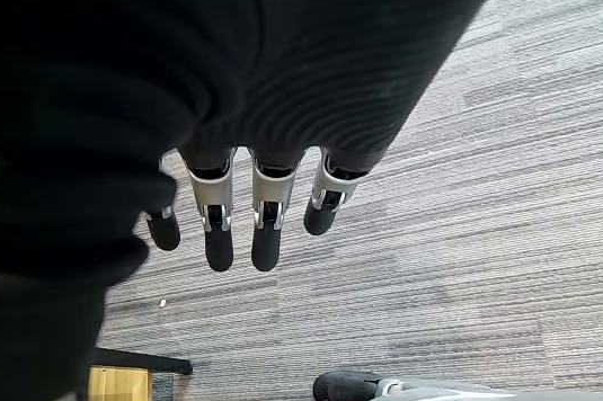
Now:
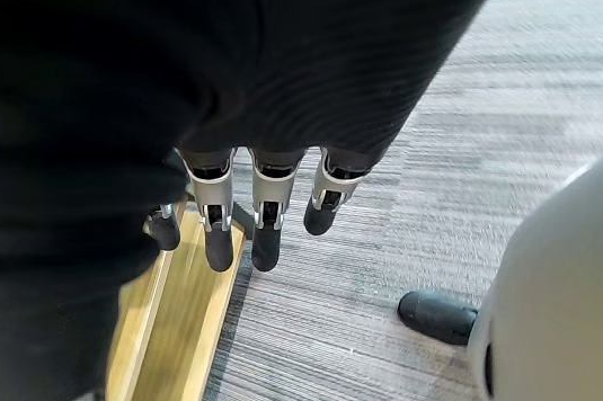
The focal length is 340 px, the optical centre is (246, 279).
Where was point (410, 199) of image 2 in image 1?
[290, 294]
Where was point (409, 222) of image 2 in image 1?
[296, 313]
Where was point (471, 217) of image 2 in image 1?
[343, 297]
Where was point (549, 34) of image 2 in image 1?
hidden
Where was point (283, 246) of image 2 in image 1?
[197, 365]
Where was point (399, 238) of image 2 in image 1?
[293, 329]
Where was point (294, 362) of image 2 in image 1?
out of view
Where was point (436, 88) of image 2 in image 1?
hidden
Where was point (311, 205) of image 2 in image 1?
on the gripper
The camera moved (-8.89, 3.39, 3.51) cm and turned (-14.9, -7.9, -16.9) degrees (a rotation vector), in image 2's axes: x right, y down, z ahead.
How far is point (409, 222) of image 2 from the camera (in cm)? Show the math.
Same point in image 1: (296, 313)
Lens distortion: small
With the camera's turn undone = (296, 313) rotated by (14.9, 7.9, 16.9) degrees = (346, 246)
Parallax in x = 346 - 409 = -63 px
Pixels from centre = 346 - 246 = 100 px
Depth = (focal length × move right - pixels from centre × move ahead) / parallax = (340 × (-8.89) - 100 × 3.51) / (-63) = (-3022.6 - 351) / (-63) = -3373.6 / (-63) = 53.5 cm
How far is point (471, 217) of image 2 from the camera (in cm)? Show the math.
Same point in image 1: (343, 297)
Lens distortion: small
With the camera's turn undone = (343, 297) rotated by (14.9, 7.9, 16.9) degrees = (400, 244)
Parallax in x = 400 - 471 = -71 px
Pixels from centre = 400 - 246 = 154 px
Depth = (focal length × move right - pixels from centre × move ahead) / parallax = (340 × (-8.89) - 154 × 3.51) / (-71) = (-3022.6 - 540.54) / (-71) = -3563.14 / (-71) = 50.2 cm
